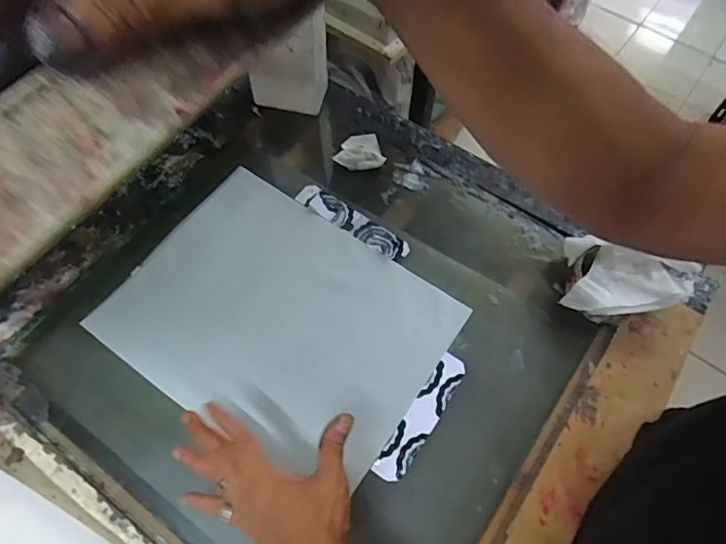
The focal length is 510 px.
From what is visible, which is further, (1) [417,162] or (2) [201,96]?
(1) [417,162]

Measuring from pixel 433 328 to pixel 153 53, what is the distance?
445 mm

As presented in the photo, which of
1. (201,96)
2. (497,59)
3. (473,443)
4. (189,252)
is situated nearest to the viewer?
(201,96)

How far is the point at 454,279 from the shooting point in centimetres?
62.8

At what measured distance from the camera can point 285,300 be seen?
589 mm

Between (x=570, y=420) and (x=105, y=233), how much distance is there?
56.9 centimetres

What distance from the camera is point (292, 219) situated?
628mm

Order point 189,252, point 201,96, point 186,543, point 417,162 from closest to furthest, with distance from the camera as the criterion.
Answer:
point 201,96 → point 186,543 → point 189,252 → point 417,162

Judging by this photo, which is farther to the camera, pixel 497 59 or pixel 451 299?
pixel 451 299

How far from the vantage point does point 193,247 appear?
0.600 meters

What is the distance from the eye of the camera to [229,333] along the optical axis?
0.565 m

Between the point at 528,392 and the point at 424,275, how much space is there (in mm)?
177

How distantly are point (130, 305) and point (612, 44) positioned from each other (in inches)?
88.77

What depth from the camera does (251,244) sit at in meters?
0.610

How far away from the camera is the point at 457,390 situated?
544 mm

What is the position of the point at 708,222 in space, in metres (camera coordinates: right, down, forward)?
(0.183, -0.026, 0.269)

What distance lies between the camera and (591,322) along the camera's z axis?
1.896 feet

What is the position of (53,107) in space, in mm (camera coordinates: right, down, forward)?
(-99, -53, 163)

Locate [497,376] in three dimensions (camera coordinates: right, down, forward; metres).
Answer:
(0.145, 0.113, 0.548)

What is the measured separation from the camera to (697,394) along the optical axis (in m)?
0.527

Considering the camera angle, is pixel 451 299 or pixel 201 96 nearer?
pixel 201 96

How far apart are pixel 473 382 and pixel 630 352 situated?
179 mm

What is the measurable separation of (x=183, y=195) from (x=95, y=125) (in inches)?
20.04
